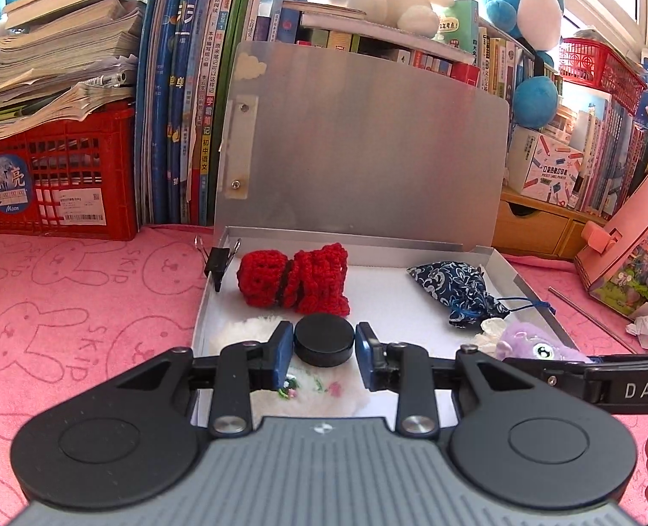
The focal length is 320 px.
[INFO] est. distance the white plush toy at (312, 389) to the red crate at (64, 173) (metres): 0.32
[INFO] est. distance the blue patterned pouch at (458, 288) to the black binder clip at (218, 260) (metres): 0.21
[INFO] est. distance the black round disc at (323, 340) to the lid at (364, 157) (metres): 0.21
[INFO] est. distance the point at (113, 202) to the point at (366, 79) (metres): 0.28
[INFO] est. distance the point at (485, 33) to the point at (579, 169) (metres): 0.25
[INFO] est. distance the point at (148, 89) to the point at (120, 115) (metres): 0.04
[INFO] distance from camera to the blue patterned pouch at (458, 288) (metres): 0.27
[INFO] farther from viewpoint the lid at (364, 157) vs the white plush toy at (312, 389): lid
